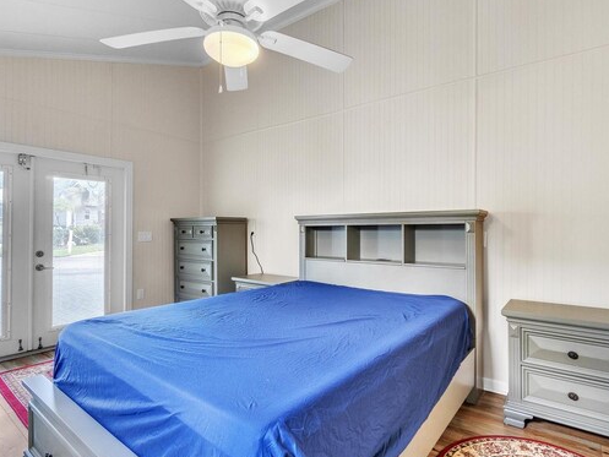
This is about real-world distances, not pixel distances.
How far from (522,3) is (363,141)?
1.55 m

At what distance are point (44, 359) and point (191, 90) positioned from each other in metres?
3.62

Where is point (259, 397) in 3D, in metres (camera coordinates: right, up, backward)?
(-0.14, -0.52, -1.08)

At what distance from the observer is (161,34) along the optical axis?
2.02m

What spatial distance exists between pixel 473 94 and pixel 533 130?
53 centimetres

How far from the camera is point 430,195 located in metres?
2.98

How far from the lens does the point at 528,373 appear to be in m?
2.18

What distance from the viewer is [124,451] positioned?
1.25 meters

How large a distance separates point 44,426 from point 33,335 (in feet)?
7.80

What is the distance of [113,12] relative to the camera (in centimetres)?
304

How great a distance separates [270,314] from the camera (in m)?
2.14

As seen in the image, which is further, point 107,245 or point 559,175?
point 107,245

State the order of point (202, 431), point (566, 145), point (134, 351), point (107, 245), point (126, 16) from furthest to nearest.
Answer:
point (107, 245)
point (126, 16)
point (566, 145)
point (134, 351)
point (202, 431)

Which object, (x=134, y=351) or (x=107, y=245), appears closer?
(x=134, y=351)

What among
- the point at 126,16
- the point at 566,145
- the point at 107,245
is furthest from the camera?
the point at 107,245

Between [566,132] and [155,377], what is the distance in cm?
286

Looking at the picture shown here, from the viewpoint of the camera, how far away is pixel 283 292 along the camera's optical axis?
2829 mm

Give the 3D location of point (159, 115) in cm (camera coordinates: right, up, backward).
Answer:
(-186, 145, -452)

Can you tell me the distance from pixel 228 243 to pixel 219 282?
0.46 meters

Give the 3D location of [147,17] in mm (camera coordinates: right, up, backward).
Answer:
(-1449, 1948, -3249)

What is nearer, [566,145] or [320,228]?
[566,145]

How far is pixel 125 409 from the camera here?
4.21ft

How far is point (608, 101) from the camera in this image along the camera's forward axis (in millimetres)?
2265
